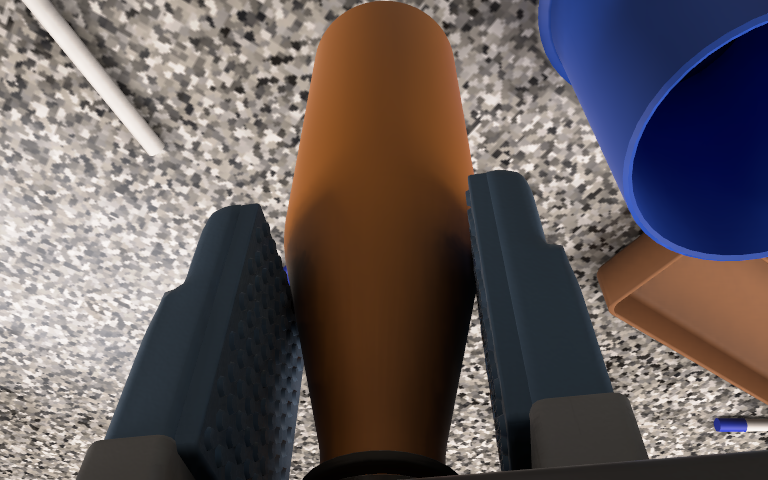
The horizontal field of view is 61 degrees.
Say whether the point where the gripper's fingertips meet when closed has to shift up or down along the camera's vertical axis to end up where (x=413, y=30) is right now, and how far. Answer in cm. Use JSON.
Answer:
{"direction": "up", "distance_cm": 6.2}

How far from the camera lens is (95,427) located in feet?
1.795

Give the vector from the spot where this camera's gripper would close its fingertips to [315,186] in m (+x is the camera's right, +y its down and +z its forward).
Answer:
(-0.013, -0.015, 0.000)

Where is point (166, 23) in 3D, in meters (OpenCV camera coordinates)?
(-0.106, -0.106, 0.318)

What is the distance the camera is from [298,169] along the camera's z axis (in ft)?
0.482

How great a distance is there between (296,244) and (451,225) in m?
0.031

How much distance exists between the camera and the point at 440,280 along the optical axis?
117 millimetres

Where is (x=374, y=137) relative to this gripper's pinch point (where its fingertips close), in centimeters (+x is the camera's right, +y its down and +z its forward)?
(-0.1, -2.6, 0.5)

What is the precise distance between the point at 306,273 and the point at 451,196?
33mm

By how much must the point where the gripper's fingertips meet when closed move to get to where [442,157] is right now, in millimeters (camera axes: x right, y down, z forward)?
(13, -22, 6)

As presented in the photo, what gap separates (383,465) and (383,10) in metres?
0.136

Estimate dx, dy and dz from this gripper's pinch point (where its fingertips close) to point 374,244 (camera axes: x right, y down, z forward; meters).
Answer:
(-0.001, -0.004, -0.014)

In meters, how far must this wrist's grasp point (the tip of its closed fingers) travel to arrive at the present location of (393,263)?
0.017

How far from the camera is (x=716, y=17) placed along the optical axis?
0.194m

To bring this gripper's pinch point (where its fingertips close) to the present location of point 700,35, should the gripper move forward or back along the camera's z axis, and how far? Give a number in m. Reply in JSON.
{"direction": "forward", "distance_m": 0.062}

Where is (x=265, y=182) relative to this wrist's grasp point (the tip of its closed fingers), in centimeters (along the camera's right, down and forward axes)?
(-6.8, -3.8, 25.0)

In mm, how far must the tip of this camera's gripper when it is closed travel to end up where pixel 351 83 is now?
50

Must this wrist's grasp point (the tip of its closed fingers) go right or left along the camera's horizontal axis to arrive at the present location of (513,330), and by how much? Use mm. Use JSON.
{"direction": "right", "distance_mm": 18}

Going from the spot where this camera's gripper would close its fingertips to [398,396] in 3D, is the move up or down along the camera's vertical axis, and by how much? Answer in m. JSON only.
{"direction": "down", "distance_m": 0.020}

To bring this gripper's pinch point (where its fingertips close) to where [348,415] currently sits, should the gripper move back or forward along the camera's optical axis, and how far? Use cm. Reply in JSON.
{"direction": "back", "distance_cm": 3.1}
